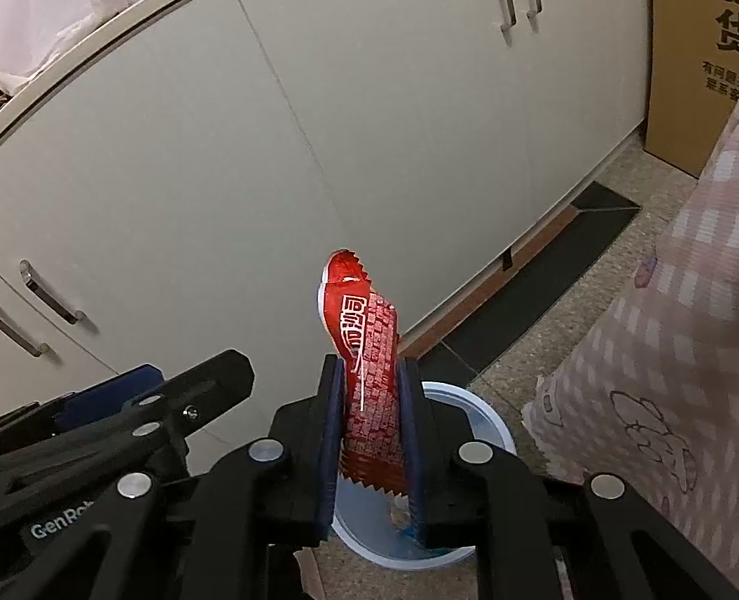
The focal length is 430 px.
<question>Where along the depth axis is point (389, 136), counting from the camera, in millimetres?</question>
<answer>about 537 mm</answer>
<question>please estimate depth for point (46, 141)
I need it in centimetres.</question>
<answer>about 30.4 cm</answer>
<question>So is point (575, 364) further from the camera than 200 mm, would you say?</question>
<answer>yep</answer>
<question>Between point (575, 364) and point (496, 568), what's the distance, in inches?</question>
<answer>about 9.9 in</answer>
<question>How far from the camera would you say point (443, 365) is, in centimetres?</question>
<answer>about 85.9 cm</answer>
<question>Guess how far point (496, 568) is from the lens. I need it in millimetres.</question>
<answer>about 51 mm</answer>
